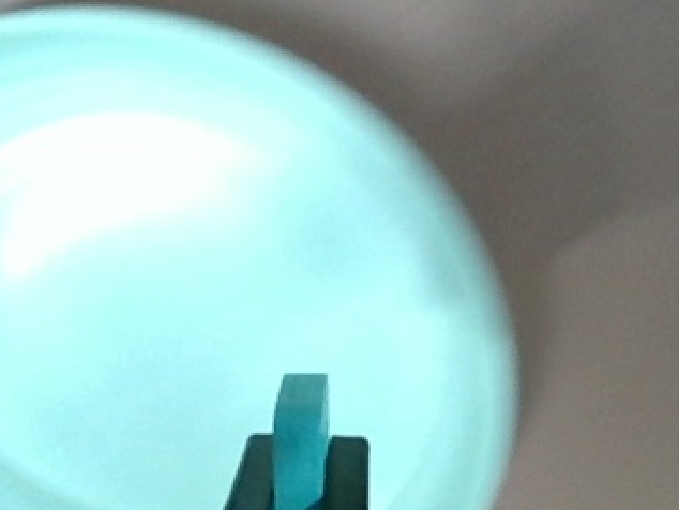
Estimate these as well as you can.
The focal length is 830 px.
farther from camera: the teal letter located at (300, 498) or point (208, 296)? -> Looks like point (208, 296).
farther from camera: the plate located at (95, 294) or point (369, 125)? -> Looks like the plate located at (95, 294).
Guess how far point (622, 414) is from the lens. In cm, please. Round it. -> Maybe 24cm.
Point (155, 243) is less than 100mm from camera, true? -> No.
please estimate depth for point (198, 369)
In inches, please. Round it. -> Close to 10in.
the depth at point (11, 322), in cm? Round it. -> Point (11, 322) sits about 24cm away.
